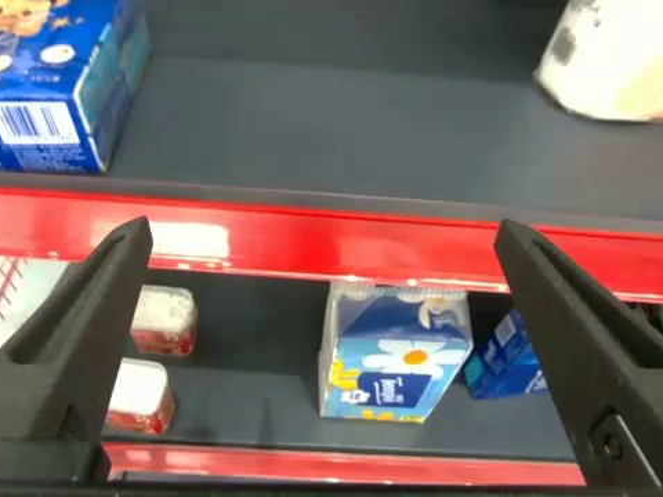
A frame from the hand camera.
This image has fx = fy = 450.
Query: Say the depth of pixel (619, 320). Report lengths in m.
Result: Approximately 0.091 metres.
Query: is the camera less than 0.05 metres away from pixel (626, 395)
Result: Nope.
Query: Distance from camera: which is greater, pixel (497, 396) or pixel (589, 394)?
Result: Pixel (497, 396) lies farther out.
Query: Range to pixel (93, 403)? Report lengths in m.
Result: Pixel (93, 403) sits about 0.081 metres away.
